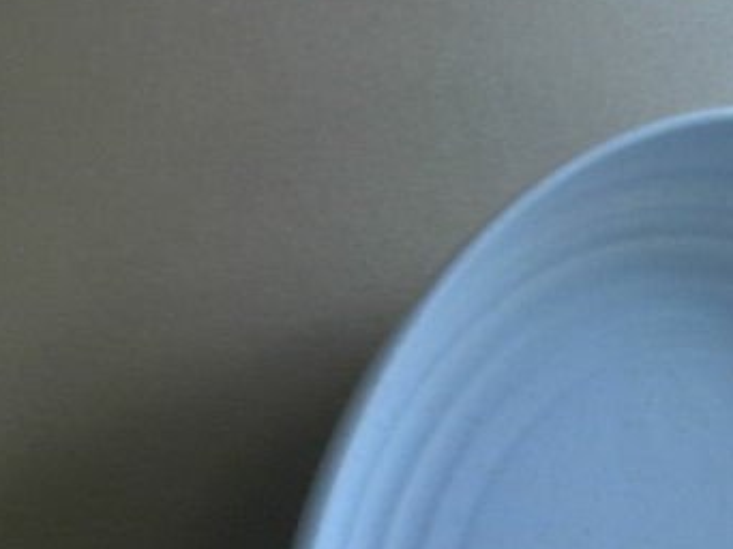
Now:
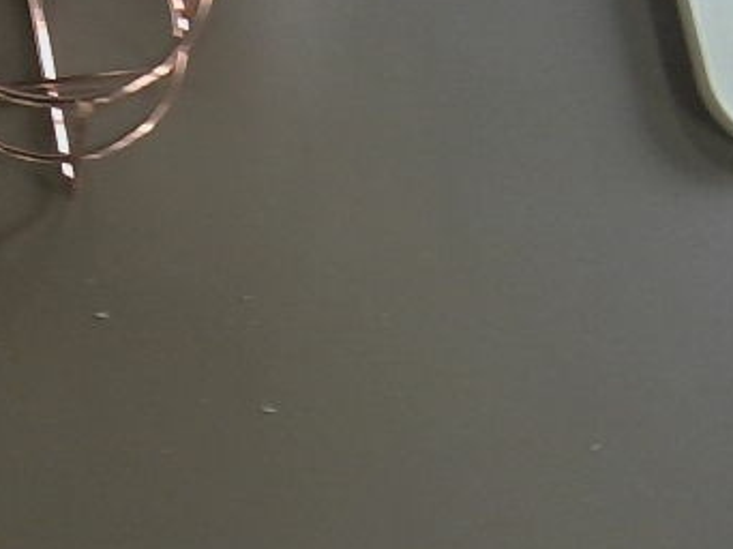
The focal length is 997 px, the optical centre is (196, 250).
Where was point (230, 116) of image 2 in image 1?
out of view
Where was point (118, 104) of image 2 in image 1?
out of view
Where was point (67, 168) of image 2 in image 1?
out of view
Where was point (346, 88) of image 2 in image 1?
out of view
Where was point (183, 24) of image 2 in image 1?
out of view
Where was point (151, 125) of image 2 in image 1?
out of view
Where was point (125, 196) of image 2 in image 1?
out of view
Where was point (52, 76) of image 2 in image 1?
out of view
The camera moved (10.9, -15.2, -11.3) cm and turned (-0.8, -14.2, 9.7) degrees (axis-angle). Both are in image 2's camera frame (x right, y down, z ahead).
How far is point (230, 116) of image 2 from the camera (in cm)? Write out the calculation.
Same point in image 1: out of view, so can't triangulate
Depth by eye ≈ 38.1 cm
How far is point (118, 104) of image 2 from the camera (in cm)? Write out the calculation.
Same point in image 1: out of view, so can't triangulate
Depth by eye ≈ 37.4 cm
